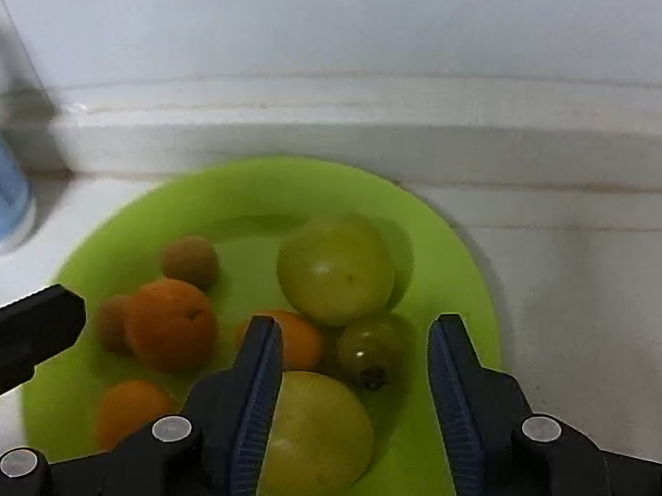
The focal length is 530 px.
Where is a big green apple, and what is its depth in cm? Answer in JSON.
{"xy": [337, 268], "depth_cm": 20.4}
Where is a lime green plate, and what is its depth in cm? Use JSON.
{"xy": [459, 285], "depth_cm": 22.4}
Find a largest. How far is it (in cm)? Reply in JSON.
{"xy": [171, 323], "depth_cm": 20.1}
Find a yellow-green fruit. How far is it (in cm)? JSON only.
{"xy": [318, 435], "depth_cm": 15.4}
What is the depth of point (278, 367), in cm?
10.9
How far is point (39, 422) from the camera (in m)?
0.189
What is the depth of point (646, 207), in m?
0.267
